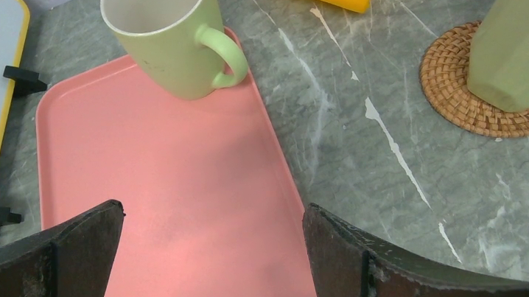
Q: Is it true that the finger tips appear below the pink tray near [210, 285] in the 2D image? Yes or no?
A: no
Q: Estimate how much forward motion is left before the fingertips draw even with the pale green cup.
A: approx. 11.8 centimetres
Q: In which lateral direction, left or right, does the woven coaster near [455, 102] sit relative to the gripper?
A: right
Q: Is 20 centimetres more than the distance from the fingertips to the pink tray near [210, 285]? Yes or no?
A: yes
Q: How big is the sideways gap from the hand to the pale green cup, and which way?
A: left 3.4 centimetres
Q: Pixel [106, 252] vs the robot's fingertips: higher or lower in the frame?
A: lower
